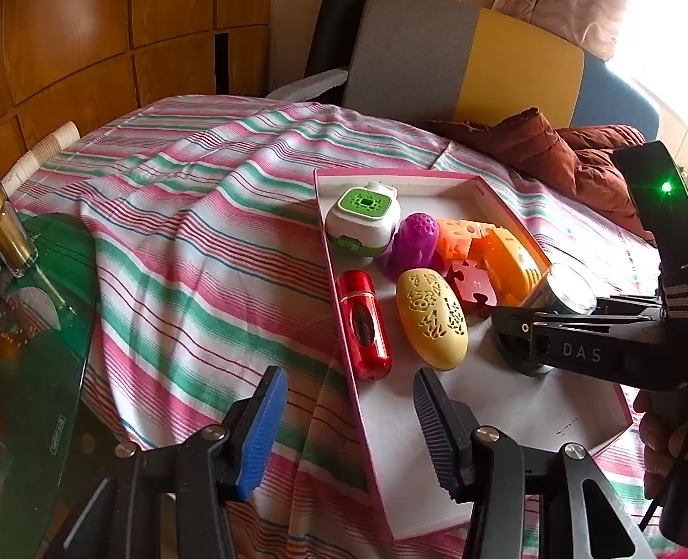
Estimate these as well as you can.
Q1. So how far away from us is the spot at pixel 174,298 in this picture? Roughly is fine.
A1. 8 inches

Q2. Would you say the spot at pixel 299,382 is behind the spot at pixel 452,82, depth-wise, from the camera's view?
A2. no

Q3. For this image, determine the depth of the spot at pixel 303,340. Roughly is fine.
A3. 8 inches

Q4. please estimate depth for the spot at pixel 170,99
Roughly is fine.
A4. 22 inches

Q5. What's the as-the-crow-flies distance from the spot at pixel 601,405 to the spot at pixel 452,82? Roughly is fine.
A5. 38 inches

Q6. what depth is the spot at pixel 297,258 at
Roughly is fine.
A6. 10 inches

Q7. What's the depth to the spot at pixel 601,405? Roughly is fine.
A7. 6 inches

